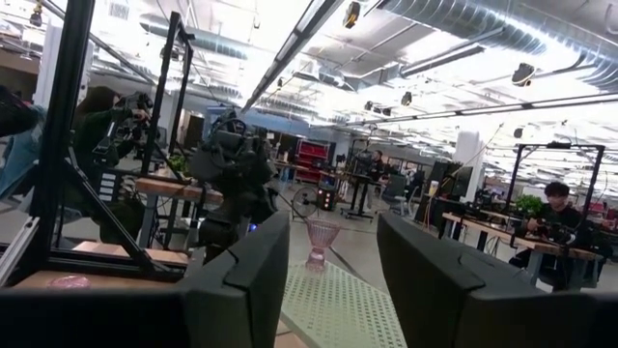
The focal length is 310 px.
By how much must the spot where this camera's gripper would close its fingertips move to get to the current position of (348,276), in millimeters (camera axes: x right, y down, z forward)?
(65, 177, 476)

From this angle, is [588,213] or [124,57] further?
[124,57]

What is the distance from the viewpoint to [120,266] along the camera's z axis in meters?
0.686

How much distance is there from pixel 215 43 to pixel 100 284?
198.50 inches

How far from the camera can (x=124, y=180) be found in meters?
1.924

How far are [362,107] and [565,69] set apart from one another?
317.5 centimetres

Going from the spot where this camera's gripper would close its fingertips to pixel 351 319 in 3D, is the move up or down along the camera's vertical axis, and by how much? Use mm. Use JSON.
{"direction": "down", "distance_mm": 180}

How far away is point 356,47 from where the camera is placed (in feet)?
16.186

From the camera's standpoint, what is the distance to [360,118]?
5.957m

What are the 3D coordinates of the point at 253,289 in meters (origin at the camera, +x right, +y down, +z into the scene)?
(-0.011, 0.023, 0.062)

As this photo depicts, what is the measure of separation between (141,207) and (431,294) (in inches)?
91.48

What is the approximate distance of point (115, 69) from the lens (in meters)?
5.046

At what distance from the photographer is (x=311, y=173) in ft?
19.040

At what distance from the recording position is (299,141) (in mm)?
5780

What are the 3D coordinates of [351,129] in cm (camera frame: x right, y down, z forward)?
(84.1, -82.8, 599.6)

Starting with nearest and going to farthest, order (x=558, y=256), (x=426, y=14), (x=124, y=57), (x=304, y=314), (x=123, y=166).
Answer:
(x=304, y=314)
(x=123, y=166)
(x=426, y=14)
(x=558, y=256)
(x=124, y=57)

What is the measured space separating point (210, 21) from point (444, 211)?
4307 millimetres

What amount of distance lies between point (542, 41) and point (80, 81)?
3618 mm

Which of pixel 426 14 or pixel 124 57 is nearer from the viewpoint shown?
pixel 426 14

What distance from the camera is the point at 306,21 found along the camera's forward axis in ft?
11.986

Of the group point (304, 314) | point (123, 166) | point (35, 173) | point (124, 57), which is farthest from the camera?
point (124, 57)

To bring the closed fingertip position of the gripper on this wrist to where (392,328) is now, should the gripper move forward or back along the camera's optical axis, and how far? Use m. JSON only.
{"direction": "forward", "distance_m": 0.314}

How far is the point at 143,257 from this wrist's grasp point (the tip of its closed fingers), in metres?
0.713

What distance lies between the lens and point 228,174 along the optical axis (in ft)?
1.961

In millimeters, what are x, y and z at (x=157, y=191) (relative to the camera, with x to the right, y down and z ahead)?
(-885, 115, 1841)

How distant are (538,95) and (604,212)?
2.219 meters
